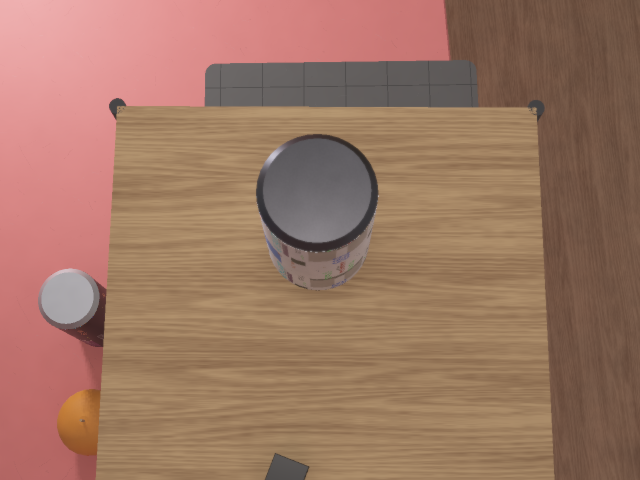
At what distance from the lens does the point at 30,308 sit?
3.164 ft

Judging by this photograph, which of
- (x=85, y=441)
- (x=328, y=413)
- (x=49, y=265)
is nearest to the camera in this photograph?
(x=328, y=413)

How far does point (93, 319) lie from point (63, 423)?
11.7cm

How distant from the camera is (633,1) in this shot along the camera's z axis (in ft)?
6.358

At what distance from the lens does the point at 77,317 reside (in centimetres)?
82.7

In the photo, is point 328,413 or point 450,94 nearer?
point 328,413

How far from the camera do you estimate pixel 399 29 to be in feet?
3.387

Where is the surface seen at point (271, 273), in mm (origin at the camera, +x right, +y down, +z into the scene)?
(-32, 22, 631)

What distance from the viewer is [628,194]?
1.845 m

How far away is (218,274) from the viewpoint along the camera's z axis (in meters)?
0.631

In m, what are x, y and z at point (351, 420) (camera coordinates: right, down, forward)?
(0.020, 0.114, 0.609)

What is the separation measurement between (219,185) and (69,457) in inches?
16.35

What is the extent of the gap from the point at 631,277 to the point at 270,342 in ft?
4.387

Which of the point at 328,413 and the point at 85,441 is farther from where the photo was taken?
the point at 85,441

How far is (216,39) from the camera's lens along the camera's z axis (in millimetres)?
1031

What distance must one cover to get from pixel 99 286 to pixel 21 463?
213 millimetres

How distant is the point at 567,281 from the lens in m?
1.807

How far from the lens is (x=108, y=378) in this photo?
0.615m

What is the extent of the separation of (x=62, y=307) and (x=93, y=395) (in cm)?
11.1

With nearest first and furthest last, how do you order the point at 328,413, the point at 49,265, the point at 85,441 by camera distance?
the point at 328,413
the point at 85,441
the point at 49,265

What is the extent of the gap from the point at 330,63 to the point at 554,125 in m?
0.964

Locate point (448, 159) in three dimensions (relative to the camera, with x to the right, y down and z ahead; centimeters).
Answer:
(8.6, -5.4, 64.8)

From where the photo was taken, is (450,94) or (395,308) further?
(450,94)
